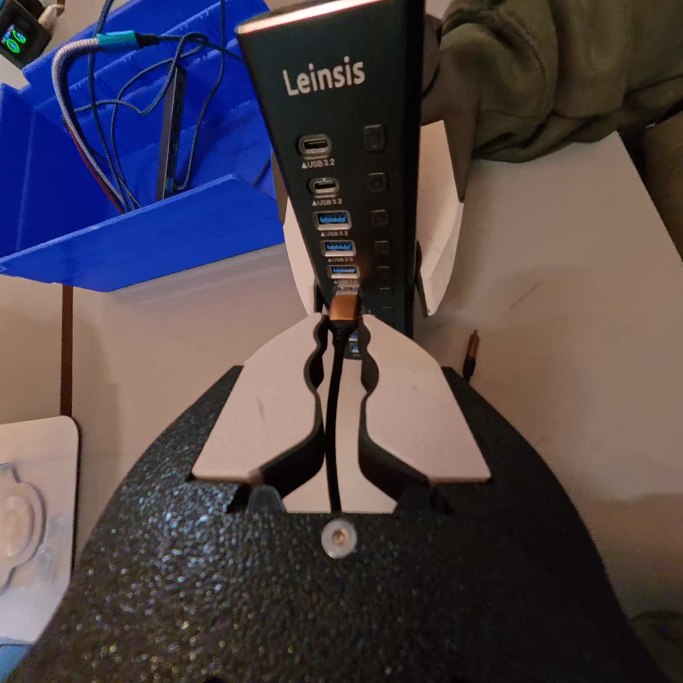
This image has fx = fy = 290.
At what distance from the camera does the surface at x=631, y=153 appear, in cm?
22.9
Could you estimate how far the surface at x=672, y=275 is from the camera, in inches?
7.5
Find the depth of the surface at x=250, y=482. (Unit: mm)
62
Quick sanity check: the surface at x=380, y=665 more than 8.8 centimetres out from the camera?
Nope.
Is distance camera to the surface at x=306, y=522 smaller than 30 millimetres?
Nope.
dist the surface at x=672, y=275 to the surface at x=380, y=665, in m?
0.278
